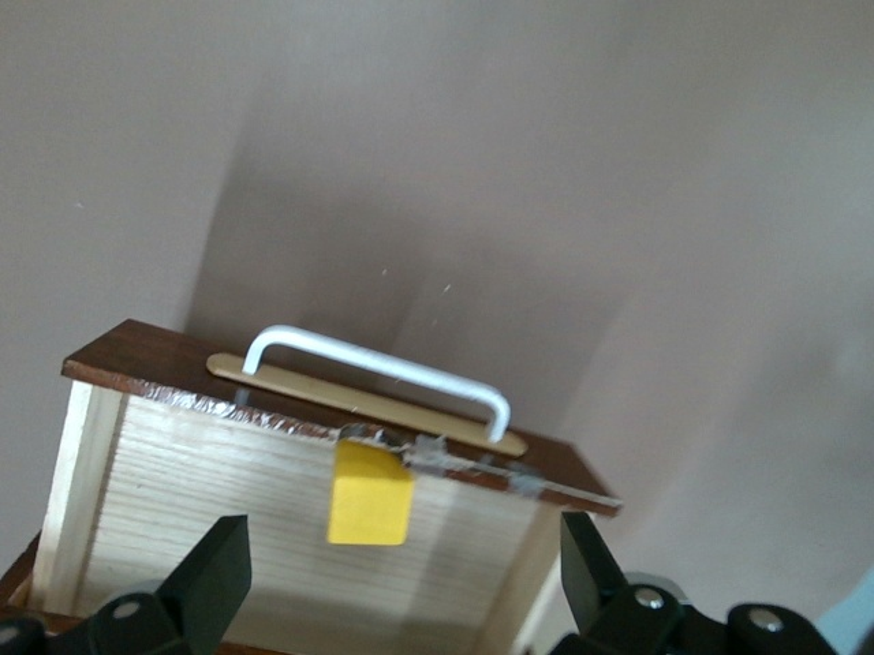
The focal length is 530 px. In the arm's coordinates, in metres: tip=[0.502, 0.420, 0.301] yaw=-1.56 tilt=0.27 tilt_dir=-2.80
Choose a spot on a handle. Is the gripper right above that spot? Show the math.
Handle: at (389, 369)
Going straight down, the gripper lands at: (390, 272)
Error right in the image ≈ -0.004 m
Error up in the image ≈ -0.022 m
Image right, in the arm's axes = (cos(yaw), sin(yaw)) = (cos(-1.56), sin(-1.56)) = (0.011, -1.000)
Image up, in the arm's axes = (-sin(yaw), cos(yaw)) = (1.000, 0.011)
Move = error right × image right + error up × image up = -0.004 × (0.011, -1.000) + (-0.022) × (1.000, 0.011) = (-0.022, 0.004) m
New position = tip + move = (0.502, 0.420) + (-0.022, 0.004) = (0.480, 0.424) m
Distance to move = √((-0.022)² + 0.004²) = 0.022 m
Lined up (within 0.02 m)? 0.022 ≥ 0.02, so no
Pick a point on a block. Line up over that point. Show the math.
Block: at (372, 502)
Going straight down, the gripper lands at: (390, 272)
Error right in the image ≈ -0.019 m
Error up in the image ≈ -0.102 m
Image right, in the arm's axes = (cos(yaw), sin(yaw)) = (cos(-1.56), sin(-1.56)) = (0.011, -1.000)
Image up, in the arm's axes = (-sin(yaw), cos(yaw)) = (1.000, 0.011)
Move = error right × image right + error up × image up = -0.019 × (0.011, -1.000) + (-0.102) × (1.000, 0.011) = (-0.102, 0.018) m
New position = tip + move = (0.502, 0.420) + (-0.102, 0.018) = (0.400, 0.438) m
Distance to move = √((-0.102)² + 0.018²) = 0.104 m
Already lined up (within 0.02 m)? 0.104 ≥ 0.02, so no
